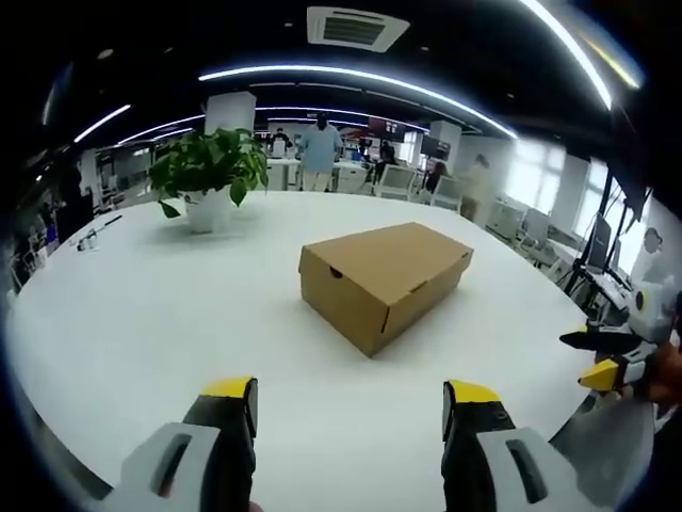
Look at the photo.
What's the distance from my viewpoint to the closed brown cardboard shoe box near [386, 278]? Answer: 265 mm
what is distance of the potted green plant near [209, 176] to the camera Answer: 418 mm
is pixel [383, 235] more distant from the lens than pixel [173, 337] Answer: Yes
